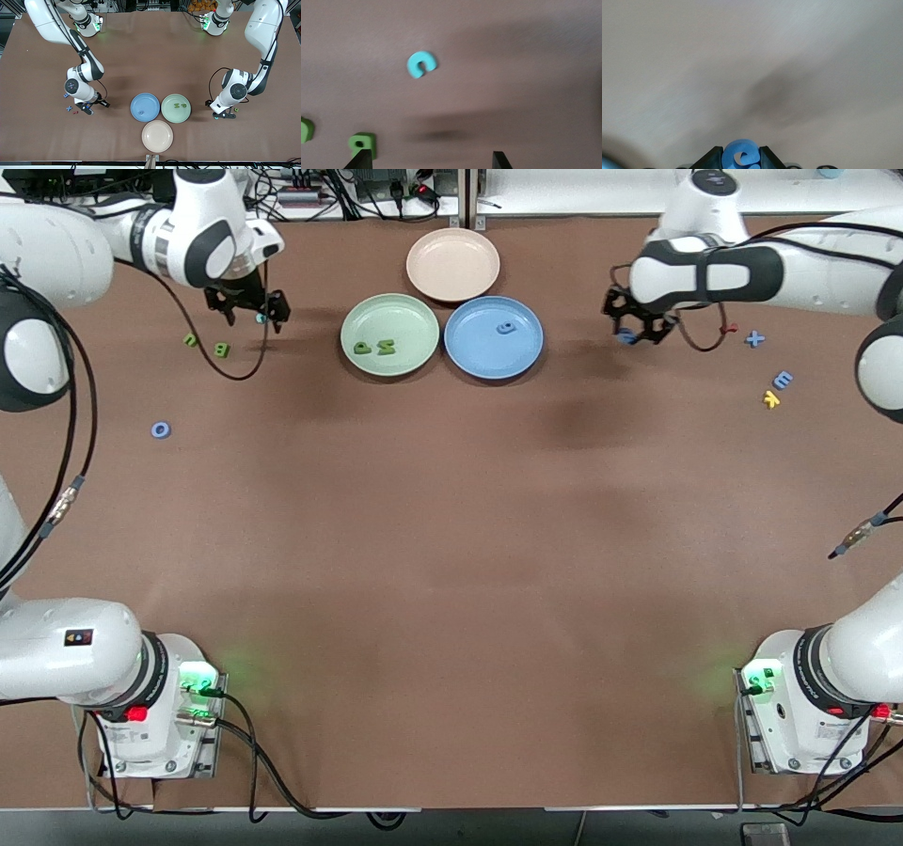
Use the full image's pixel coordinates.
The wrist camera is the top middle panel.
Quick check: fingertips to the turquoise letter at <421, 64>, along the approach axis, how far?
0.039 m

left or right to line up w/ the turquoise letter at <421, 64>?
left

